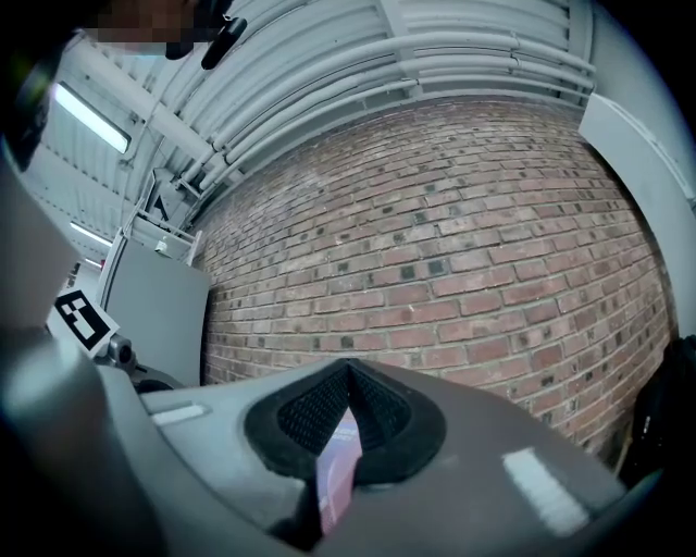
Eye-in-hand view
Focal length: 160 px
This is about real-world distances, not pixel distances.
| distance between the spot at (333, 326) and the spot at (310, 177) | 30.1 in |
| camera-to-spot at (392, 429) distance | 2.4 in |
| lens-to-spot at (413, 170) distance | 21.5 in |
| the spot at (367, 357) camera depth | 16.4 in |
| viewer distance to the spot at (310, 177) | 30.9 in |
| depth to the spot at (265, 245) | 29.3 in |
| the spot at (333, 326) or the spot at (218, 294) farther away | The spot at (218, 294) |
| dist the spot at (367, 357) to the spot at (413, 170) | 26.8 in |
